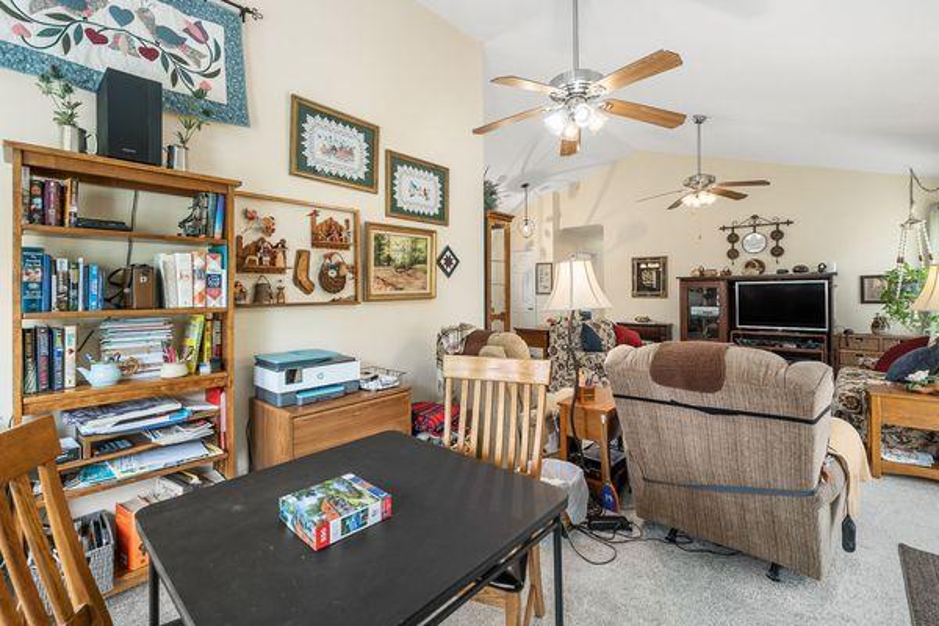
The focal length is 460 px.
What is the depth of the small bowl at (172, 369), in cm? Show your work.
Opposite edges: (159, 371), (188, 368)
Actual span ≈ 12.8 cm
Span in the image = √((188 - 159)² + (371 - 368)²) = 29 px
Depth = focal length · actual span / span in the image = 460 · 12.8 / 29 = 203.0 cm
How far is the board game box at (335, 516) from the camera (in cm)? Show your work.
Opposite edges: (289, 530), (382, 489)
Actual span ≈ 23.7 cm
Span in the image = √((382 - 289)² + (530 - 489)²) = 102 px
Depth = focal length · actual span / span in the image = 460 · 23.7 / 102 = 106.9 cm
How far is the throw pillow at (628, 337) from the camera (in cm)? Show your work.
Opposite edges: (615, 340), (642, 340)
Actual span ≈ 30.5 cm
Span in the image = 642 - 615 = 27 px
Depth = focal length · actual span / span in the image = 460 · 30.5 / 27 = 519.6 cm
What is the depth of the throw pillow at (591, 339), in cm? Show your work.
Opposite edges: (585, 323), (585, 351)
Actual span ≈ 29.4 cm
Span in the image = 351 - 323 = 28 px
Depth = focal length · actual span / span in the image = 460 · 29.4 / 28 = 483.0 cm
